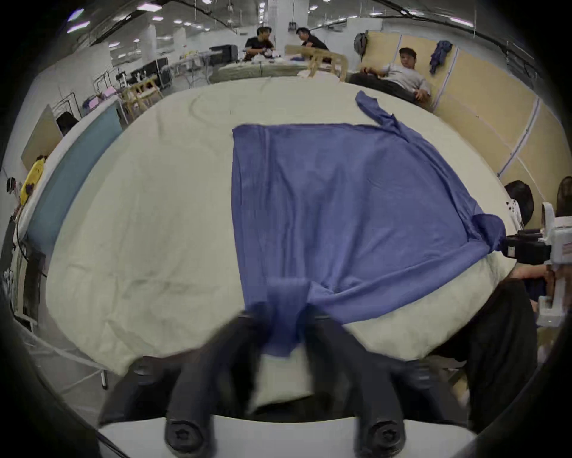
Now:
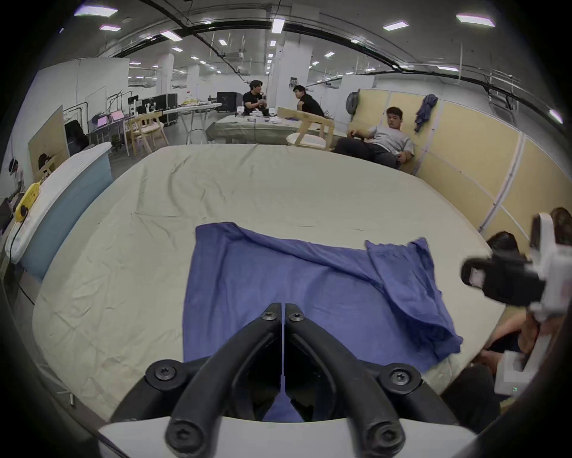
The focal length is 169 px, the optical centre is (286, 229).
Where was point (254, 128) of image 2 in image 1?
[261, 70]
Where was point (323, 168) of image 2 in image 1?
[344, 92]
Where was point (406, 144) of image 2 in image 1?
[422, 83]
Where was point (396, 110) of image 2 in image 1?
[409, 50]
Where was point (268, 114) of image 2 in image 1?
[272, 57]
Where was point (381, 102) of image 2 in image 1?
[392, 44]
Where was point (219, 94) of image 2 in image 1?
[212, 49]
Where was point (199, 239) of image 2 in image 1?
[238, 136]
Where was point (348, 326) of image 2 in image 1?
[408, 206]
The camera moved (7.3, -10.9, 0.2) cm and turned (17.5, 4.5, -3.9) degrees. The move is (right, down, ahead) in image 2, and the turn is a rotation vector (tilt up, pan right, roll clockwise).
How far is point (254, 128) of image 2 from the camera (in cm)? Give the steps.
Match in image 1: (261, 70)
Lens distortion: too large to triangulate
Depth ≈ 161.7 cm
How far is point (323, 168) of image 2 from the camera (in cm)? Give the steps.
Match in image 1: (344, 92)
Lens distortion: too large to triangulate
Depth ≈ 72.3 cm
